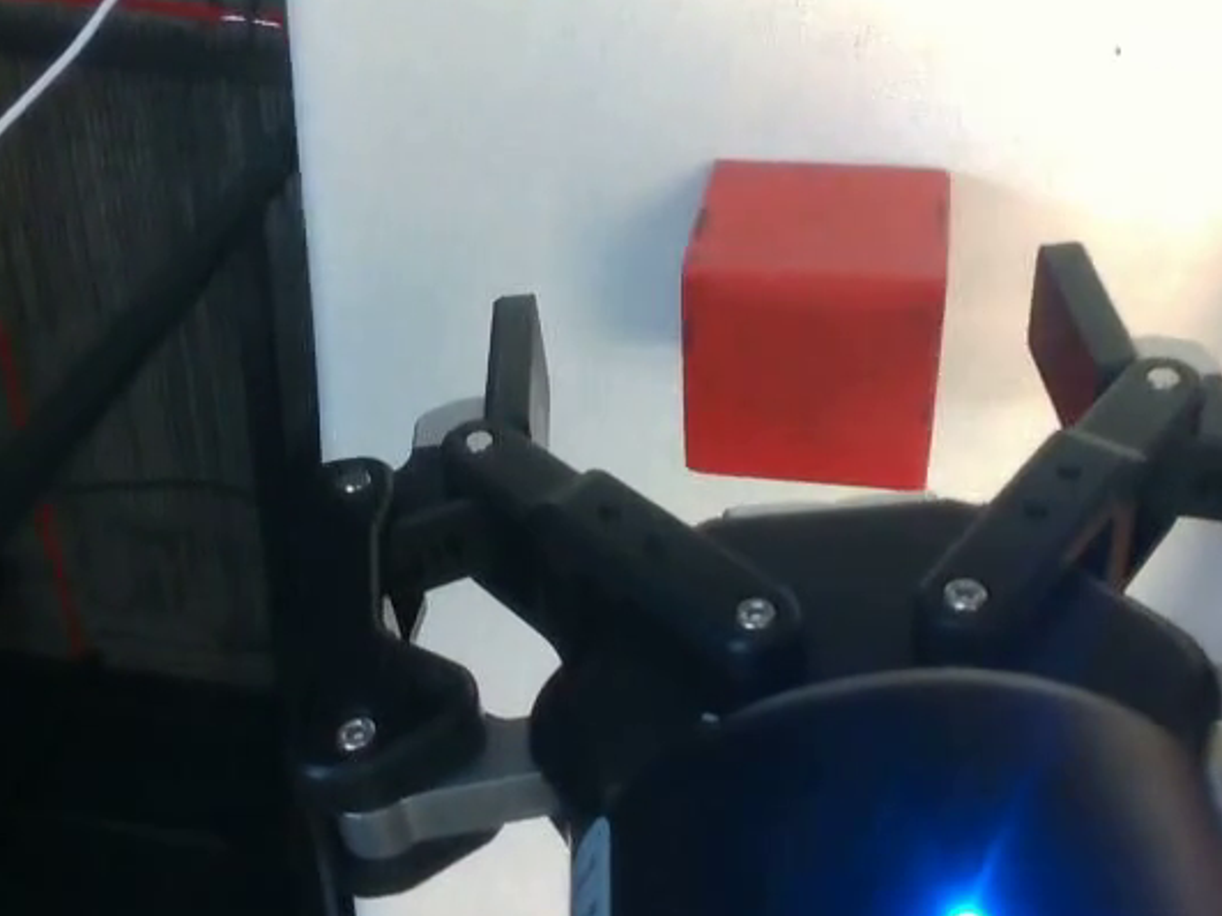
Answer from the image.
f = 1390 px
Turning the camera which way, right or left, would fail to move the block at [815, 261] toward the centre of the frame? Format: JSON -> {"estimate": "left"}
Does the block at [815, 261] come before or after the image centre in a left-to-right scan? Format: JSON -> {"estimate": "after"}
